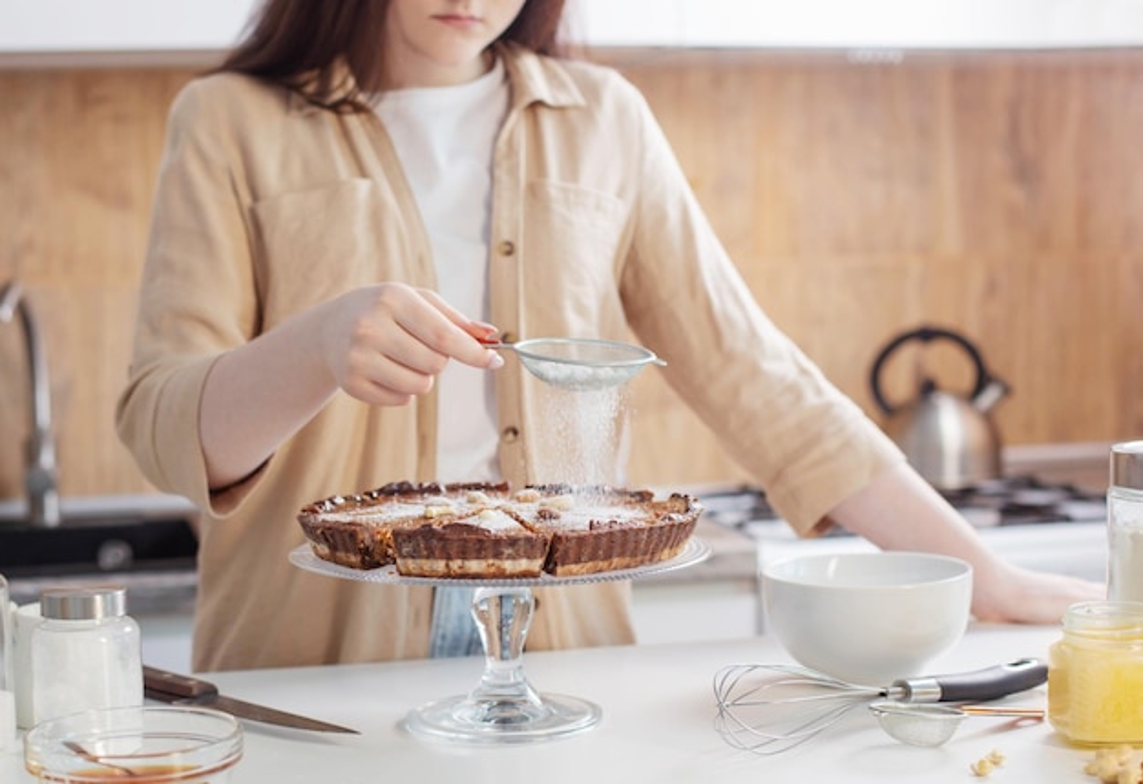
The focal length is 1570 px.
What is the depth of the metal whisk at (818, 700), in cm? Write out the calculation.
Edges: (715, 721), (1043, 712)
Actual size across the view ≈ 25.9 cm
Apparent size = sqrt((1043 - 715)^2 + (721 - 712)^2) = 328 px
Distance = focal length * actual size / apparent size = 1570 * 25.9 / 328 = 124.0 cm
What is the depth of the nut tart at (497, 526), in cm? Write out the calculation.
Edges: (299, 526), (693, 533)
Actual size across the view ≈ 30.0 cm
Apparent size = sqrt((693 - 299)^2 + (533 - 526)^2) = 394 px
Distance = focal length * actual size / apparent size = 1570 * 30.0 / 394 = 119.5 cm
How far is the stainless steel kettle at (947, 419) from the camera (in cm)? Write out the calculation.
Edges: (940, 327), (940, 490)
Actual size across the view ≈ 29.4 cm
Apparent size = 490 - 327 = 163 px
Distance = focal length * actual size / apparent size = 1570 * 29.4 / 163 = 283.2 cm
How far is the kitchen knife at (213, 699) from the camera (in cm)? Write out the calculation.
Edges: (143, 676), (359, 733)
Actual size across the view ≈ 18.2 cm
Apparent size = sqrt((359 - 143)^2 + (733 - 676)^2) = 223 px
Distance = focal length * actual size / apparent size = 1570 * 18.2 / 223 = 128.1 cm
